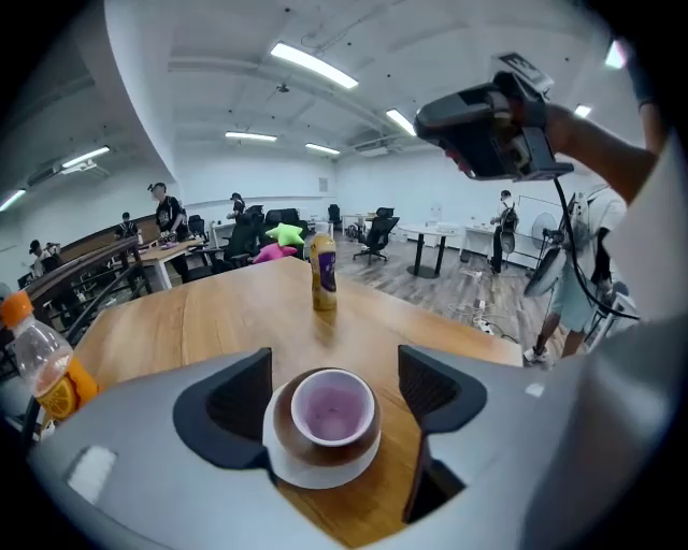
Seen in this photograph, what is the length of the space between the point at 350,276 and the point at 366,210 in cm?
436.6

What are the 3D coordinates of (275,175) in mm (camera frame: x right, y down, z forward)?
(-2317, -3448, 5036)

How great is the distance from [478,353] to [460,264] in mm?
3778

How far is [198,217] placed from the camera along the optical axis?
3.709m

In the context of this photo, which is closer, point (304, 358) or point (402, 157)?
point (304, 358)

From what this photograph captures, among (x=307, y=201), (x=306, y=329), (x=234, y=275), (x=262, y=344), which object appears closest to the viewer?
(x=262, y=344)

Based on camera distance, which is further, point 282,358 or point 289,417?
point 282,358

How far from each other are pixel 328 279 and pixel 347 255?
3.442 m

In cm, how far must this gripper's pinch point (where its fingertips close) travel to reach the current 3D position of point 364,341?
22.9

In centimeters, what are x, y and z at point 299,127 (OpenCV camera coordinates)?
(-123.1, -430.2, 376.6)

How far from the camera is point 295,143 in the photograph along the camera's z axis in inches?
181.43

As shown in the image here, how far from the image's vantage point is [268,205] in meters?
5.291

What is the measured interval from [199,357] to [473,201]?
5683 millimetres

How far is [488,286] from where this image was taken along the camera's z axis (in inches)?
85.65

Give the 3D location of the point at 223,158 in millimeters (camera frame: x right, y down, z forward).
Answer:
(-3605, -3499, 3694)

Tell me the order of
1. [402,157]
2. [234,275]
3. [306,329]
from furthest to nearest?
[402,157] > [234,275] > [306,329]

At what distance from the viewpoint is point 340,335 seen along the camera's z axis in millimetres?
333

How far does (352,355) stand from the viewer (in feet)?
0.935

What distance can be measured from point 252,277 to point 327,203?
7042mm

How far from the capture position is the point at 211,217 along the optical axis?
13.529ft

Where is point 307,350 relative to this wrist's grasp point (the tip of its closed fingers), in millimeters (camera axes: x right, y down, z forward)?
(-72, 99, 184)

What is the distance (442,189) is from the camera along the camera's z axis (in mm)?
4127

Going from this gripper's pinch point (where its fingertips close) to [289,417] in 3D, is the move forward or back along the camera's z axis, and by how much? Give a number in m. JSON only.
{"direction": "forward", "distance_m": 0.036}

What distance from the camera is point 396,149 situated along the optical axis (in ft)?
14.275

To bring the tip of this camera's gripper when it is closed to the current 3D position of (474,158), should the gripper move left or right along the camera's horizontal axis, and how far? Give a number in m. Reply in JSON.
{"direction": "right", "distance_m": 0.149}

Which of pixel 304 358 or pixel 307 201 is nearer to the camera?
pixel 304 358

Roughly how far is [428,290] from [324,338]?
223.3 cm
